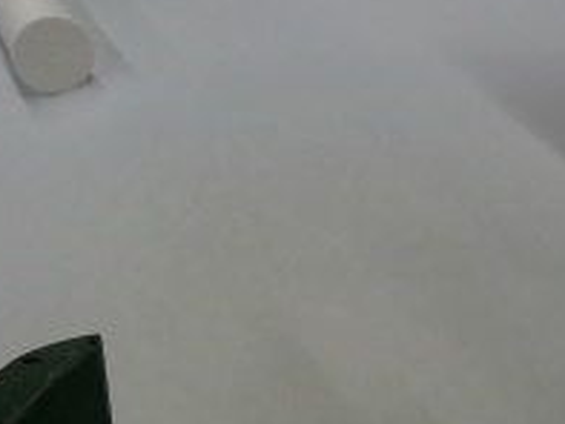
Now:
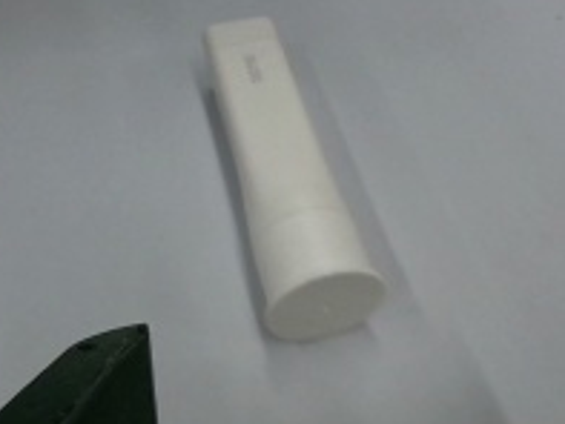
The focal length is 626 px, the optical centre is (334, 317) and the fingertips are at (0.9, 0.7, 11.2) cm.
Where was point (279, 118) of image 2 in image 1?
out of view
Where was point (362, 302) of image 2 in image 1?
[81, 53]
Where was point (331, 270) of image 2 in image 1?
[41, 15]
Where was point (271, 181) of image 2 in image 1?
out of view
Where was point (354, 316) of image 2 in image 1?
[81, 68]
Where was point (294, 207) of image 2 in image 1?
out of view
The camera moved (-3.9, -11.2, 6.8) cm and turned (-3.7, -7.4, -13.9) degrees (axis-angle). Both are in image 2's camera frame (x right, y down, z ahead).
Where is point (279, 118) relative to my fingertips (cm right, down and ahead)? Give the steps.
Match in image 1: out of view, so can't triangulate
Estimated depth ≈ 15.3 cm
Right of the camera = (x − centre x) × depth / focal length = (279 − 334) × 15.3 / 626 = -1.3 cm
Down from the camera = (y − centre y) × depth / focal length = (118 − 317) × 15.3 / 626 = -4.9 cm
From the fingertips = (right, down, depth) − fingertips = (-1.3, -4.9, 15.3) − (0.9, 0.7, 11.2) = (-2.2, -5.6, 4.1) cm
Would closing now pinch that exact spot? no
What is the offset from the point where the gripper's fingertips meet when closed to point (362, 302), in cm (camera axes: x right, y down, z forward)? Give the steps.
Match in image 1: (81, 53)
Lens distortion: small
With the camera's turn undone = (81, 53) rotated by (3.7, 7.4, 13.9) degrees = (238, -29)
Parallax in y = -29 − 302 = -331 px
Pixels from centre = -29 − 317 = -346 px
Depth = (focal length × move down − pixels from centre × move ahead) / parallax = (626 × (-11.2) − (-346) × 6.8) / (-331) = (-7011.2 − (-2352.8)) / (-331) = -4658.4 / (-331) = 14.1 cm
Right of the camera = (x − centre x) × depth / focal length = (362 − 334) × 14.1 / 626 = 0.6 cm
Down from the camera = (y − centre y) × depth / focal length = (302 − 317) × 14.1 / 626 = -0.3 cm
From the fingertips = (right, down, depth) − fingertips = (0.6, -0.3, 14.1) − (0.9, 0.7, 11.2) = (-0.3, -1.0, 2.9) cm
Would closing now pinch that exact spot? no
